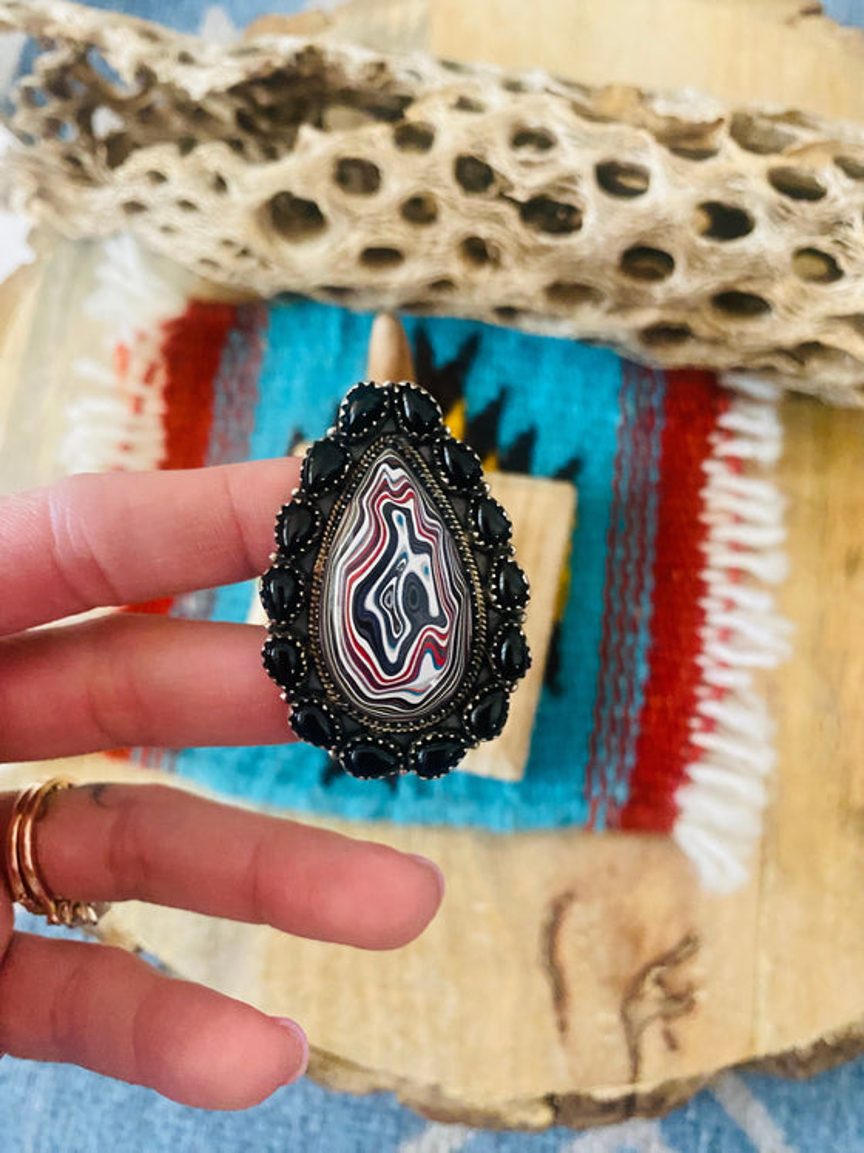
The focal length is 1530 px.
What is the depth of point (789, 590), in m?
0.297
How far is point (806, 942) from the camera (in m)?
0.285
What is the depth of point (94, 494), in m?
0.240
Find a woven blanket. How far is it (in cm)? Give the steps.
Pixel: (616, 587)
Edges: (91, 297), (764, 710)
Size in the image = √((764 - 91)² + (710 - 297)²) = 790 px
Real size ≈ 15.5 cm
Distance = focal length × real size / size in the image = 1530 × 15.5 / 790 = 30.0 cm
